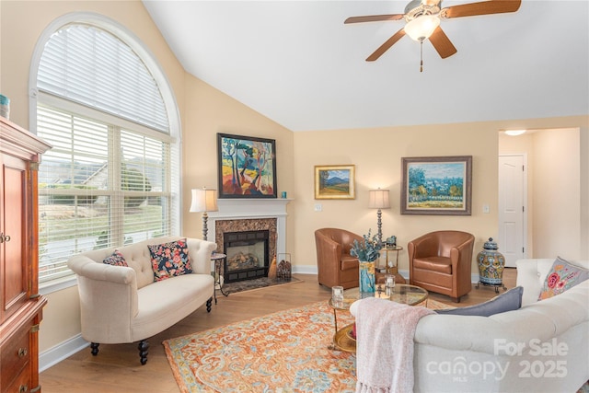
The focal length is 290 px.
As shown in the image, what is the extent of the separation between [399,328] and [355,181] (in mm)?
3859

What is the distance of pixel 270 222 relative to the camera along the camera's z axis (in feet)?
16.3

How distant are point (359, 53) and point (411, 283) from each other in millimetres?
3107

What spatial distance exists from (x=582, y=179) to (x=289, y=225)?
4427 millimetres

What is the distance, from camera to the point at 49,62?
2471 millimetres

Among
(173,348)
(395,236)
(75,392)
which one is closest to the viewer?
(75,392)

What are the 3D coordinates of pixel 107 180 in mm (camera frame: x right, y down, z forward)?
(-1969, -164, 3094)

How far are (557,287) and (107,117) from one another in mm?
4177

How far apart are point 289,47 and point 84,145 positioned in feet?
8.15

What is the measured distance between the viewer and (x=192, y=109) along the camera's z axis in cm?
439

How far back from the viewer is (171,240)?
11.4ft

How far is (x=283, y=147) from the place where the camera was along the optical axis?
5.13m

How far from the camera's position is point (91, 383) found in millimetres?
2146

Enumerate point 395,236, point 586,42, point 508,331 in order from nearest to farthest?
point 508,331 < point 586,42 < point 395,236

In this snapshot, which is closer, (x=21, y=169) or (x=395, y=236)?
(x=21, y=169)

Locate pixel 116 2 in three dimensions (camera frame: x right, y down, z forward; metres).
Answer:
(-1.86, -2.03, 3.08)

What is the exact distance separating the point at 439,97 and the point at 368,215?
2.07 metres

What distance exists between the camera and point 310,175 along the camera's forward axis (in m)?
5.19

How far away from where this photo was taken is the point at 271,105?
185 inches

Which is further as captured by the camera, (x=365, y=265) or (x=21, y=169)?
(x=365, y=265)

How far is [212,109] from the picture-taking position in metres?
4.51

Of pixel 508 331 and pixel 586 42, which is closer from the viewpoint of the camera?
pixel 508 331

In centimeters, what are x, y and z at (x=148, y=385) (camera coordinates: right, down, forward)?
(-105, 136, 212)
